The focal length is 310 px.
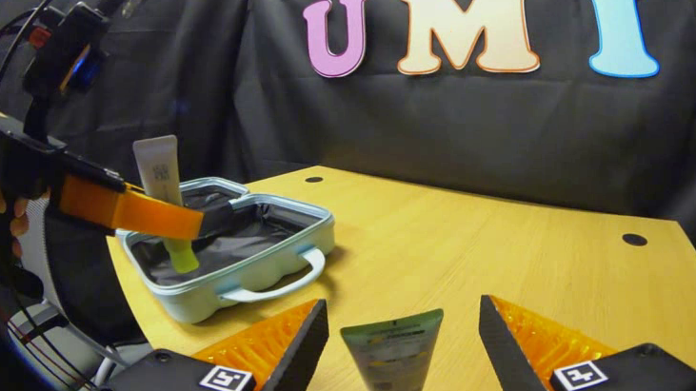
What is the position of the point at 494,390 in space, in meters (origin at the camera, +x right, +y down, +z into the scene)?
(0.131, 0.230, 0.221)

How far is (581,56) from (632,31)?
0.17m

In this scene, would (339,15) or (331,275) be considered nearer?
(331,275)

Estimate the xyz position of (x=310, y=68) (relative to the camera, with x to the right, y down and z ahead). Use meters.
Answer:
(-0.140, -0.474, 0.938)

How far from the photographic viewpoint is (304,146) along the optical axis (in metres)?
1.07

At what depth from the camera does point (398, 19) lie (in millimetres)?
718

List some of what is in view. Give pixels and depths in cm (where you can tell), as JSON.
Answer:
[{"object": "green tube", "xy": [393, 361]}, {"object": "desk", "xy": [519, 266], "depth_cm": 42.6}]

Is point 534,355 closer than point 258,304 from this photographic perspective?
Yes

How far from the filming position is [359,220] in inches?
25.79

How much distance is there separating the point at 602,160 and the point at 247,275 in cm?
75.9

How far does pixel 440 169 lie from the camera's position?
0.80 m

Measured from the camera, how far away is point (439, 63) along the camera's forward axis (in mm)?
694

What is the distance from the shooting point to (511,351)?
9.4cm

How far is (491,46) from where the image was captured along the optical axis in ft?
1.96

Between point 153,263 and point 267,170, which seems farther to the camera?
point 267,170

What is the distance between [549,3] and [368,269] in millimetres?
789

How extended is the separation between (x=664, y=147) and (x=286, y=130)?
119.1 centimetres

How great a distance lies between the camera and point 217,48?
3.461 feet
